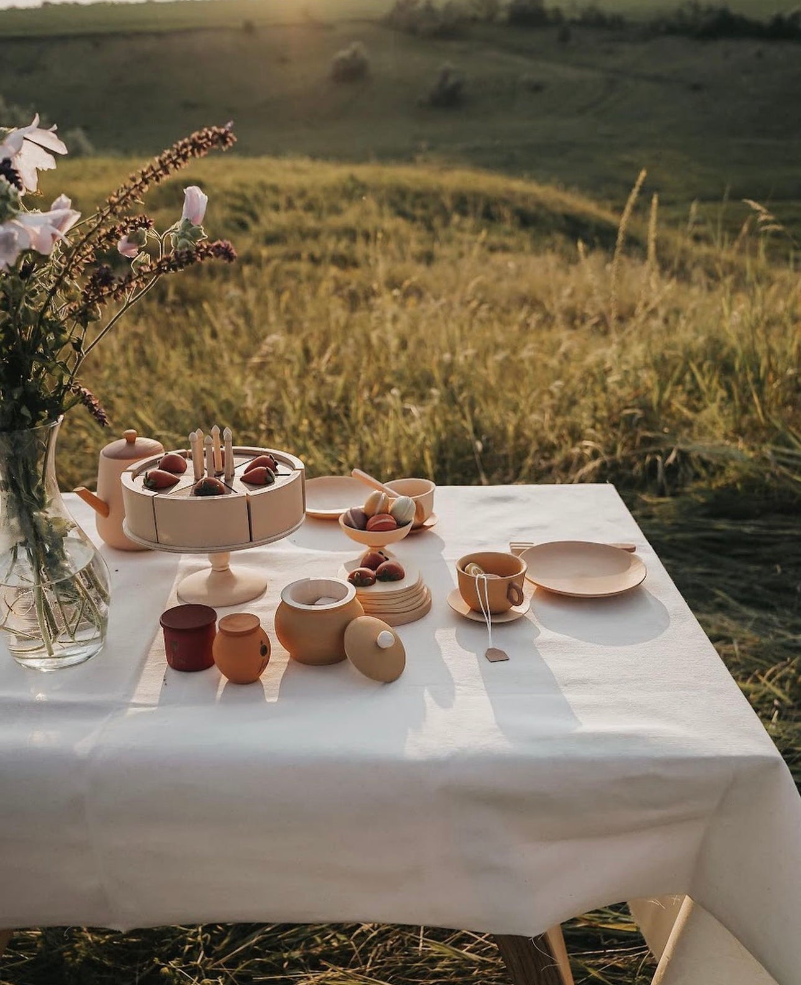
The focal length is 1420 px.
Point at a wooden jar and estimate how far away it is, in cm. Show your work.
Pixel: (316, 620)
Edge pixels: (297, 661), (334, 578)
Size in the image = √((334 − 297)² + (661 − 578)²) = 91 px
Actual size ≈ 7.5 cm
Depth = focal length × actual size ÷ size in the image = 1420 × 7.5 ÷ 91 = 117.0 cm
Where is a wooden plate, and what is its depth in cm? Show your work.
Pixel: (583, 568)
Edge pixels: (520, 556), (646, 574)
Size in the image = √((646 − 520)² + (574 − 556)²) = 127 px
Actual size ≈ 12.0 cm
Depth = focal length × actual size ÷ size in the image = 1420 × 12.0 ÷ 127 = 134.2 cm
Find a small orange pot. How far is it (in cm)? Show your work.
Pixel: (241, 648)
Edge pixels: (238, 613), (244, 682)
Size in the image = √((244 − 238)² + (682 − 613)²) = 69 px
Actual size ≈ 5.7 cm
Depth = focal length × actual size ÷ size in the image = 1420 × 5.7 ÷ 69 = 117.3 cm
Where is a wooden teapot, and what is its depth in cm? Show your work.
Pixel: (113, 485)
Edge pixels: (105, 542), (131, 428)
Size in the image = √((131 − 105)² + (542 − 428)²) = 117 px
Actual size ≈ 11.2 cm
Depth = focal length × actual size ÷ size in the image = 1420 × 11.2 ÷ 117 = 135.9 cm
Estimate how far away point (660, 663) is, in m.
1.188
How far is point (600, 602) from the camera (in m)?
1.297
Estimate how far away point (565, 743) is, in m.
1.085
